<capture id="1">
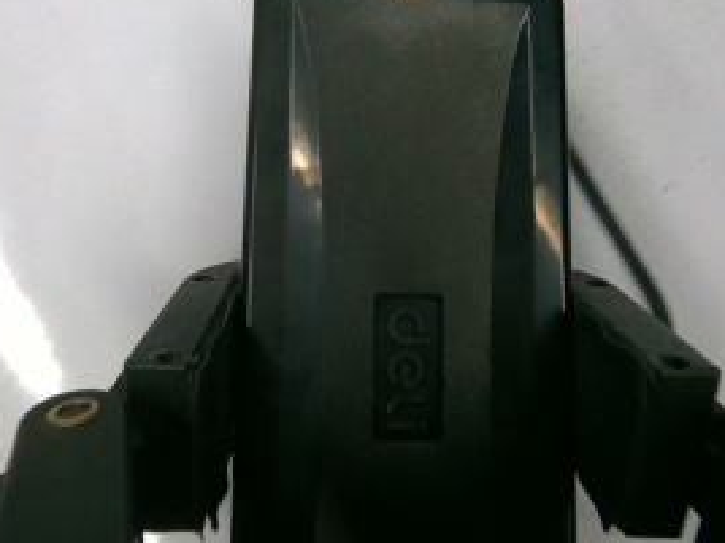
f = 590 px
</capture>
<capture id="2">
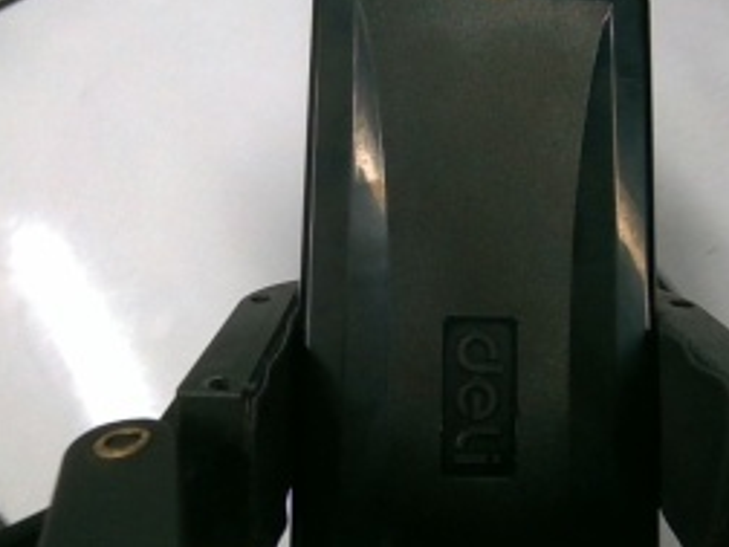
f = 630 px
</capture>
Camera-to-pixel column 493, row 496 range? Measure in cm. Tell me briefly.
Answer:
Around 7.1 centimetres.
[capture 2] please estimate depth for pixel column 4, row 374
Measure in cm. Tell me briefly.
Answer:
15.8 centimetres.
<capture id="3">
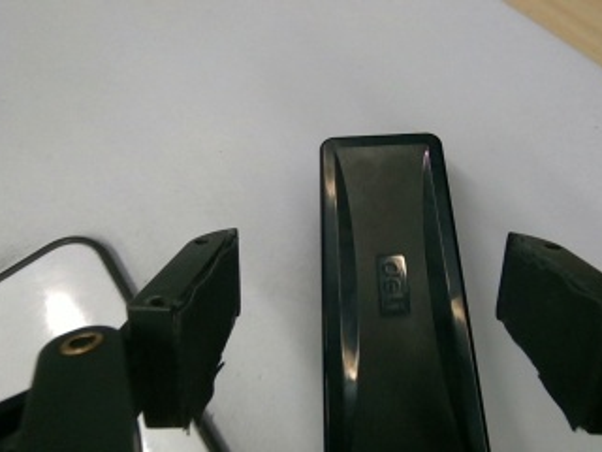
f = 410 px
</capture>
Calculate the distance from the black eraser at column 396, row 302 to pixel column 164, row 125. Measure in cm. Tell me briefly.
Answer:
That's roughly 14.9 centimetres.
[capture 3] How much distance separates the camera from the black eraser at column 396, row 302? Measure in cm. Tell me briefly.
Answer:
Somewhere near 13.4 centimetres.
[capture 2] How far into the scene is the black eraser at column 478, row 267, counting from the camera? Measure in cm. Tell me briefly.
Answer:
About 7.5 centimetres from the camera.
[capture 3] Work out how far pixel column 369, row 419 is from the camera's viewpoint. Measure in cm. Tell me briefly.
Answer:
Pixel column 369, row 419 sits about 12.2 centimetres away.
